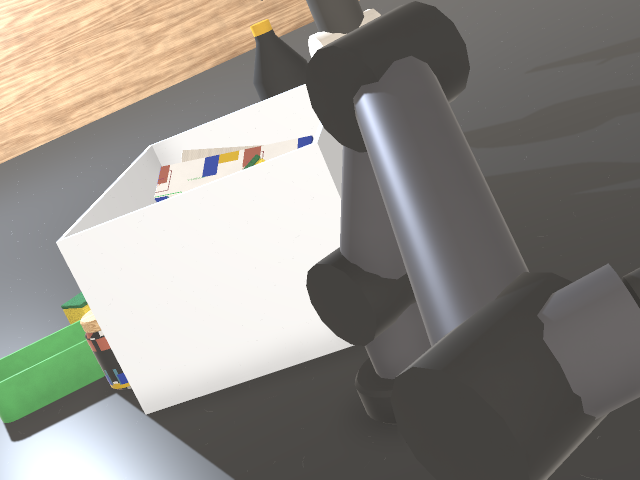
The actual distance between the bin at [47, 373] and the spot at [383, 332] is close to fifty-eight centimetres.
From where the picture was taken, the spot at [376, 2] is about four hundred nineteen centimetres away.
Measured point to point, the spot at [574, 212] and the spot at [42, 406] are seventy centimetres apart.
